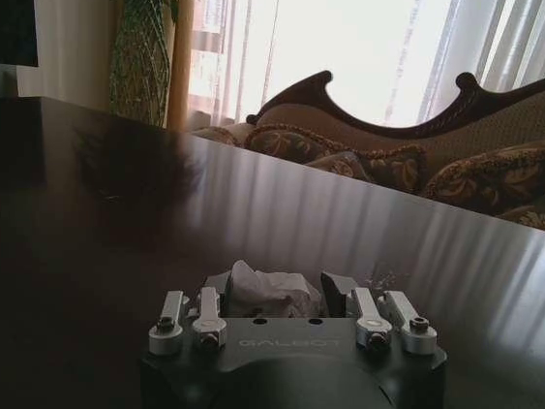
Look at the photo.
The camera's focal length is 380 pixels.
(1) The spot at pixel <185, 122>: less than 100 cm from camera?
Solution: no
